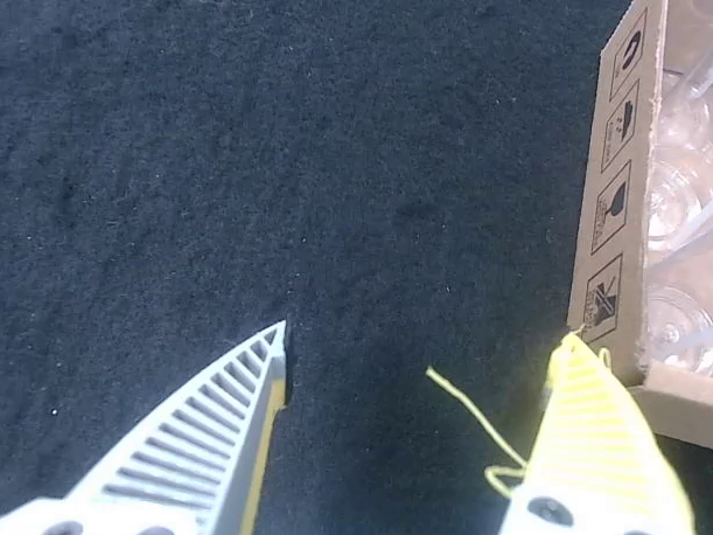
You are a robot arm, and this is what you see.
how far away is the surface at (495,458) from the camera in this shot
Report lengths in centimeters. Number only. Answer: 16
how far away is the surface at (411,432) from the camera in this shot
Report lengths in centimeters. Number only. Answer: 16
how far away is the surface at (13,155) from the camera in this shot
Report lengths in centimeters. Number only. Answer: 19
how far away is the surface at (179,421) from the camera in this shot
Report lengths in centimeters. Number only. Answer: 10
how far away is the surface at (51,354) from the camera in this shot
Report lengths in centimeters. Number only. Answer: 16
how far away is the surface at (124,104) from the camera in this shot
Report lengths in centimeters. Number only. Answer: 20
